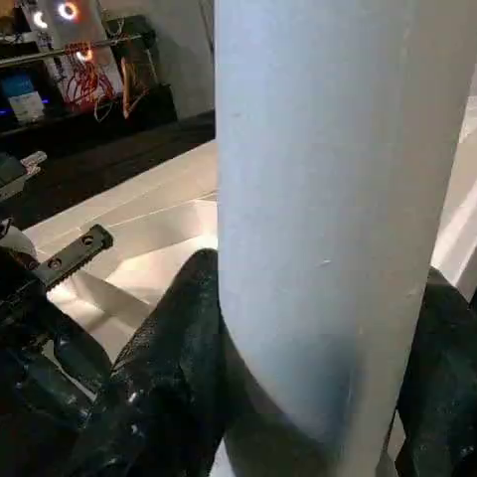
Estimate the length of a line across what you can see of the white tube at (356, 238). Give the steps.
Real span ≈ 3.7 cm
Edges: (220, 238), (434, 238)
Span in pixels = 434 − 220 = 214 px
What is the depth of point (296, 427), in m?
0.075
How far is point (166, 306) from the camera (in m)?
0.077
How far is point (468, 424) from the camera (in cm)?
6.5
